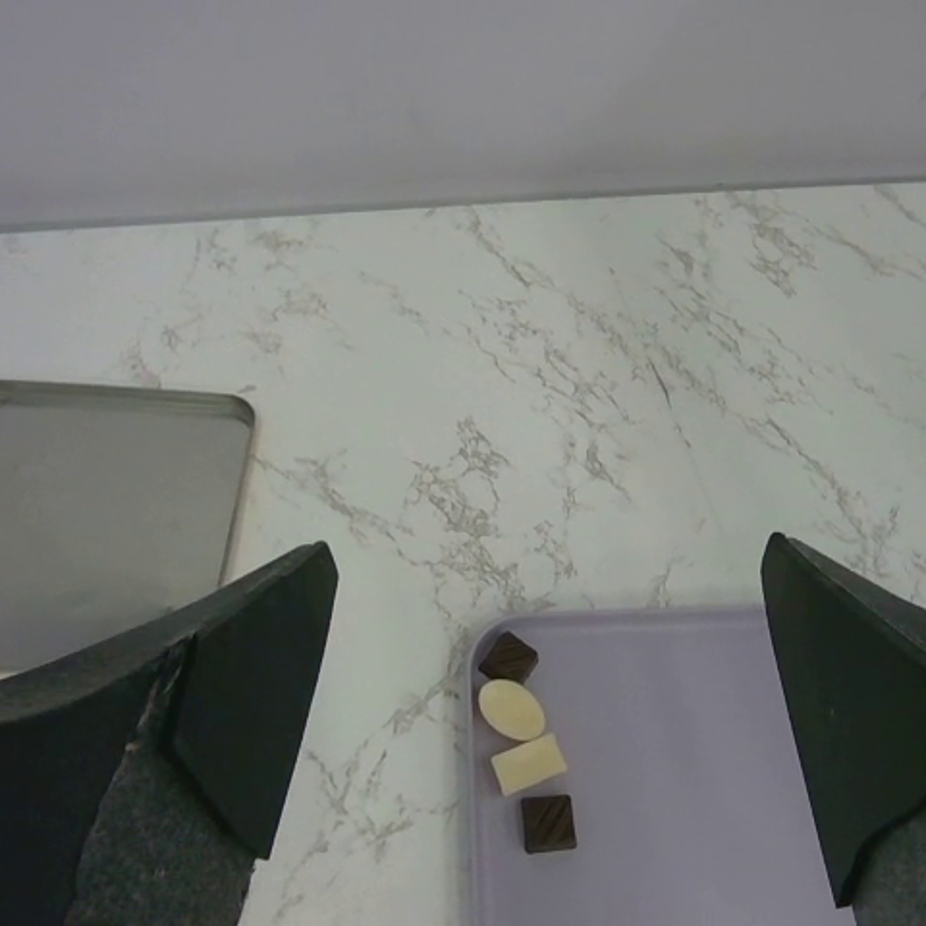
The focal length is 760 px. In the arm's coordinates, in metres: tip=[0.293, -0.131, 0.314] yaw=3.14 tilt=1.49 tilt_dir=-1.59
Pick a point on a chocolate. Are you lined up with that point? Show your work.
Chocolate: pixel (548, 820)
Going straight down, the gripper lands at: (465, 824)
Offset right in the picture ≈ 0.042 m
Offset up in the picture ≈ 0.000 m
Picture right, in the arm's axes = (cos(yaw), sin(yaw)) = (cos(3.14), sin(3.14)) = (-1.000, 0.002)
Picture up, in the arm's axes = (-sin(yaw), cos(yaw)) = (-0.002, -1.000)
Move = offset right × picture right + offset up × picture up = 0.042 × (-1.000, 0.002) + 0.000 × (-0.002, -1.000) = (-0.042, 0.000) m
Target = tip + move = (0.293, -0.131) + (-0.042, 0.000) = (0.251, -0.131) m
Length of the move = √((-0.042)² + 0.000²) = 0.042 m
Lined up (within 0.02 m)? 0.042 ≥ 0.02, so no
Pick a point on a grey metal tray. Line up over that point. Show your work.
Grey metal tray: pixel (81, 502)
Going straight down, the gripper lands at: (465, 824)
Offset right in the picture ≈ -0.243 m
Offset up in the picture ≈ 0.173 m
Picture right, in the arm's axes = (cos(yaw), sin(yaw)) = (cos(3.14), sin(3.14)) = (-1.000, 0.002)
Picture up, in the arm's axes = (-sin(yaw), cos(yaw)) = (-0.002, -1.000)
Move = offset right × picture right + offset up × picture up = -0.243 × (-1.000, 0.002) + 0.173 × (-0.002, -1.000) = (0.243, -0.173) m
Target = tip + move = (0.293, -0.131) + (0.243, -0.173) = (0.536, -0.304) m
Length of the move = √(0.243² + (-0.173)²) = 0.298 m
Already lined up (within 0.02 m)? 0.298 ≥ 0.02, so no
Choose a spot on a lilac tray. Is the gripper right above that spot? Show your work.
Lilac tray: pixel (664, 705)
Going straight down, the gripper lands at: (465, 824)
Offset right in the picture ≈ 0.112 m
Offset up in the picture ≈ 0.065 m
Picture right, in the arm's axes = (cos(yaw), sin(yaw)) = (cos(3.14), sin(3.14)) = (-1.000, 0.002)
Picture up, in the arm's axes = (-sin(yaw), cos(yaw)) = (-0.002, -1.000)
Move = offset right × picture right + offset up × picture up = 0.112 × (-1.000, 0.002) + 0.065 × (-0.002, -1.000) = (-0.112, -0.065) m
Target = tip + move = (0.293, -0.131) + (-0.112, -0.065) = (0.181, -0.196) m
Length of the move = √((-0.112)² + (-0.065)²) = 0.129 m
Lined up (within 0.02 m)? 0.129 ≥ 0.02, so no
